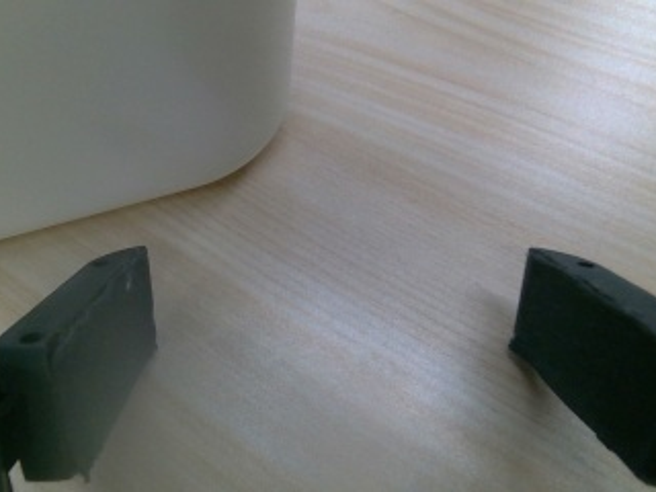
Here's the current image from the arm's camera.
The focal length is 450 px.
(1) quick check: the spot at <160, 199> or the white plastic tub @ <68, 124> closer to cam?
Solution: The white plastic tub @ <68, 124>.
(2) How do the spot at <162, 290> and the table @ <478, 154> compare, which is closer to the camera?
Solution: The spot at <162, 290>.
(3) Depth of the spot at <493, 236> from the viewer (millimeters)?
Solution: About 118 mm.
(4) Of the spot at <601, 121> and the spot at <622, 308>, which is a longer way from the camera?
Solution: The spot at <601, 121>.
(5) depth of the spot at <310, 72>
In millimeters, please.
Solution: About 143 mm.
